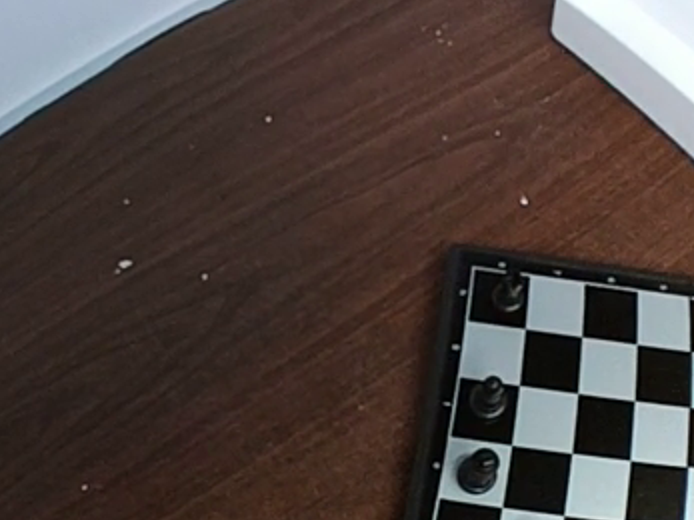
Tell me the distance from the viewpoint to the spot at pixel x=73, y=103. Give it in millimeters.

484 mm

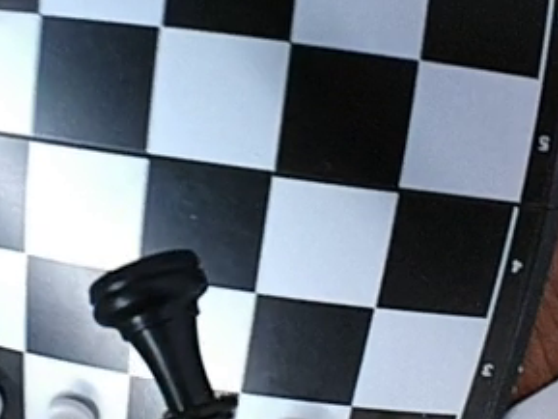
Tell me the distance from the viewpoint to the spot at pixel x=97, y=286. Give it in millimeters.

100 mm

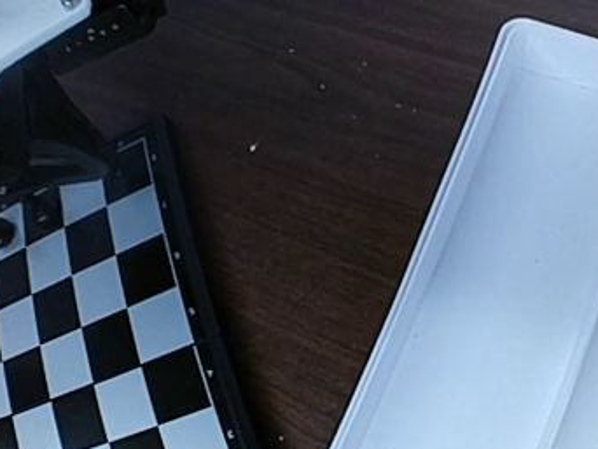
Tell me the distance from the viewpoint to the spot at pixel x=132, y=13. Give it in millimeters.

206 mm

